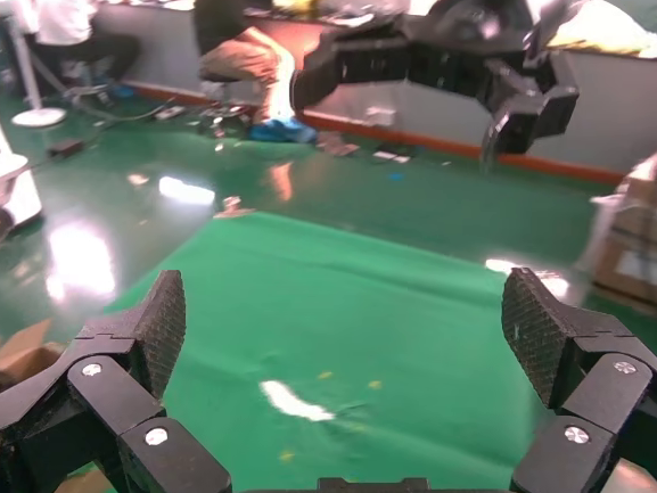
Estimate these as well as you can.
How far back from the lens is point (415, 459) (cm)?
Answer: approx. 55 cm
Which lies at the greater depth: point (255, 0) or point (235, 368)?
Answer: point (255, 0)
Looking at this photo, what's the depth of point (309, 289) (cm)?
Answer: approx. 79 cm
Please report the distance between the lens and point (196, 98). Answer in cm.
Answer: approx. 417 cm
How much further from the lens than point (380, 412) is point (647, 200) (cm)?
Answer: approx. 116 cm
